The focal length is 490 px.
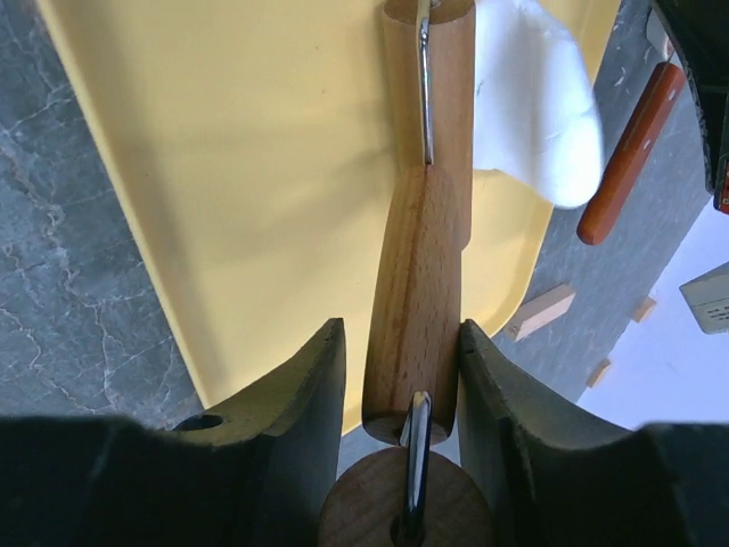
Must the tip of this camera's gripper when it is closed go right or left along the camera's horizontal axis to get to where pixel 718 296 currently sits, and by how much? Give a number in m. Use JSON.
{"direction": "right", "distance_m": 0.131}

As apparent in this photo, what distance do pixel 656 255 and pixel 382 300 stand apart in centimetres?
56.5

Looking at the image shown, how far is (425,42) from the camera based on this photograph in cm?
15.2

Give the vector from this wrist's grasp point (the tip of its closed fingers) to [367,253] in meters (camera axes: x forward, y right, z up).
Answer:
(0.084, -0.009, 0.027)

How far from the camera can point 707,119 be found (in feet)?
0.563

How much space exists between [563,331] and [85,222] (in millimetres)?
467

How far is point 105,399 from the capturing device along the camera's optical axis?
19.2 cm

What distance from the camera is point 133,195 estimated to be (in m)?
0.151

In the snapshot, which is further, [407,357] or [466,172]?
[466,172]

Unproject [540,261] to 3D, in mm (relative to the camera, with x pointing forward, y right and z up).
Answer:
(366, 135, 9)

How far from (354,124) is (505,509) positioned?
0.147 meters

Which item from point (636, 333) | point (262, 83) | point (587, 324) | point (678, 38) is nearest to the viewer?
point (262, 83)

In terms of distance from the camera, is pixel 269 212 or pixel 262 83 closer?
pixel 262 83

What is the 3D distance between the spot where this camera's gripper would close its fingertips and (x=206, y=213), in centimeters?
7.6

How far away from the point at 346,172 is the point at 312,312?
0.072 m

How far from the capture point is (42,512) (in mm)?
32

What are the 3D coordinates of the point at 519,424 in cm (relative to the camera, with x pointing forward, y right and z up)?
(7.1, 2.3, -2.2)

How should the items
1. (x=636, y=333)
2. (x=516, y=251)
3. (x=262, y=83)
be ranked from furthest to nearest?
(x=636, y=333) → (x=516, y=251) → (x=262, y=83)

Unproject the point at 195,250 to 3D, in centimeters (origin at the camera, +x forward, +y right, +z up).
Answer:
(17.5, -5.8, 0.8)

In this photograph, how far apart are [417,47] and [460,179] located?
52 millimetres

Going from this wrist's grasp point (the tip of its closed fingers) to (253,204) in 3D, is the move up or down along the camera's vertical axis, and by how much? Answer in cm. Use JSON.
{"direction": "up", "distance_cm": 4.2}

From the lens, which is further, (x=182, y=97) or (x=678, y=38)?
(x=678, y=38)

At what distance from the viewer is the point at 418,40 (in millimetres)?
151

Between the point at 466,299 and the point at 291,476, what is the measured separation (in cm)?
26.2

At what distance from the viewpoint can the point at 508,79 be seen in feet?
0.603

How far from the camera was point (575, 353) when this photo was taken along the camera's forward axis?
61.0cm

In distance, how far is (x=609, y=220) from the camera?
309 mm
